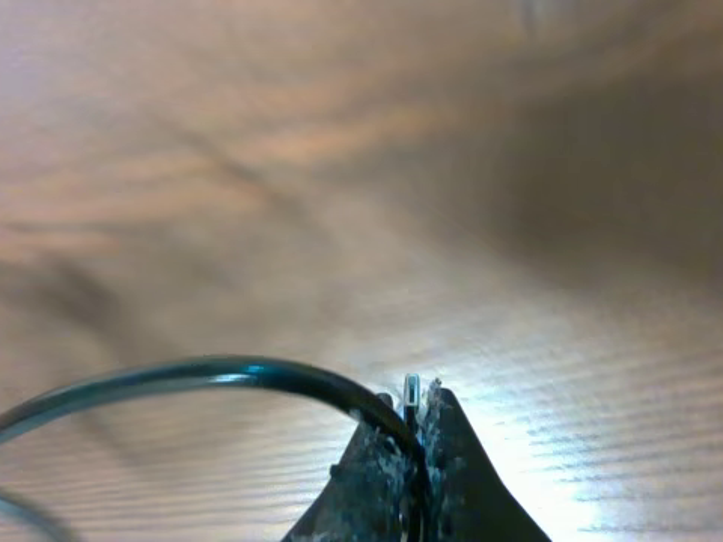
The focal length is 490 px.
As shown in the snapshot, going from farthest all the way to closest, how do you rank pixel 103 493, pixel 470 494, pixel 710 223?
pixel 103 493 > pixel 710 223 > pixel 470 494

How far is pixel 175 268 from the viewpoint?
23.5 centimetres

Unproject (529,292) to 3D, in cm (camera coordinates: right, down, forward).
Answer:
(6.6, 0.9, 18.6)

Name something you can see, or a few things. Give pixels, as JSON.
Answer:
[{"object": "dark cord", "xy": [229, 371]}]

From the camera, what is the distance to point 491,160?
19.1cm

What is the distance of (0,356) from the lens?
26.6 cm

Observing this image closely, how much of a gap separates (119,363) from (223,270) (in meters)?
0.071

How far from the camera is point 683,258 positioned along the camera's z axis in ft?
0.553

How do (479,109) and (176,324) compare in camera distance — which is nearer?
(479,109)

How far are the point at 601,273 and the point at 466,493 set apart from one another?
142mm

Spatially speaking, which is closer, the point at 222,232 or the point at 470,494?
the point at 470,494

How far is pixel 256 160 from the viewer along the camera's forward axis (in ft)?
0.734

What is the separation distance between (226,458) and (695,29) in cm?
25.8

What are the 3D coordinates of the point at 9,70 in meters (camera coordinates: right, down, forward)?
(-0.183, -0.105, 0.270)

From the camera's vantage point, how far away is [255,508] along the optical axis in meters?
0.219

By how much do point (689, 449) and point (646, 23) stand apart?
159 millimetres

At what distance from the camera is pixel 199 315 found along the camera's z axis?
23.1 centimetres

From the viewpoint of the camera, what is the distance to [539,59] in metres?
0.186
